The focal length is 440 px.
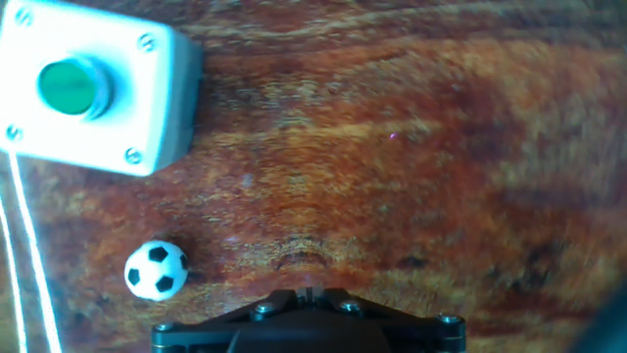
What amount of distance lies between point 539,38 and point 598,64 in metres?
0.043

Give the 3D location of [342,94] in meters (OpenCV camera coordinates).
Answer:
(0.016, -0.049, 0.277)

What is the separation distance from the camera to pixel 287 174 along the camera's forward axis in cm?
28.4

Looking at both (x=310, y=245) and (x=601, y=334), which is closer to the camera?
(x=310, y=245)

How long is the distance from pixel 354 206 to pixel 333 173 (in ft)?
0.086

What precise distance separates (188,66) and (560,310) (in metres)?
0.295

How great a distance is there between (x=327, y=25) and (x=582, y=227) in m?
0.218

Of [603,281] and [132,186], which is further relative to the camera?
[603,281]

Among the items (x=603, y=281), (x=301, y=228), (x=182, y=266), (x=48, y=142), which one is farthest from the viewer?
(x=603, y=281)

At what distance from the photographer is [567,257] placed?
1.004 ft

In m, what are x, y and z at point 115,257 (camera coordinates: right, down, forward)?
(-0.129, 0.055, 0.285)

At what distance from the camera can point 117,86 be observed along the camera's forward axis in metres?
0.197

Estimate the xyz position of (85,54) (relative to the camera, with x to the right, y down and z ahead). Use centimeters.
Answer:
(-10.1, -5.1, 19.4)

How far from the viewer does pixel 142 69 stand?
0.197m

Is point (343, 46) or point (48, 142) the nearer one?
point (48, 142)

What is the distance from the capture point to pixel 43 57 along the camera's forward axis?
19.3 cm

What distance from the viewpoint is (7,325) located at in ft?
0.945

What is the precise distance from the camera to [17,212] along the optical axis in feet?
0.909

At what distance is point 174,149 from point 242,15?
0.302ft

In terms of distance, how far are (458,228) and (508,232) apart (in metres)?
0.035

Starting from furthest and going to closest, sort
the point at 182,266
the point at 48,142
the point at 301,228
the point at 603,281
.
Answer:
the point at 603,281 > the point at 301,228 > the point at 182,266 > the point at 48,142

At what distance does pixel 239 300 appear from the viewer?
11.66 inches

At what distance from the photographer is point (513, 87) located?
0.927 ft
